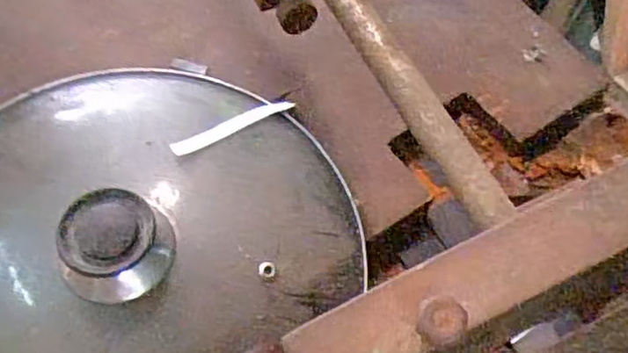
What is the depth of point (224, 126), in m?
0.37
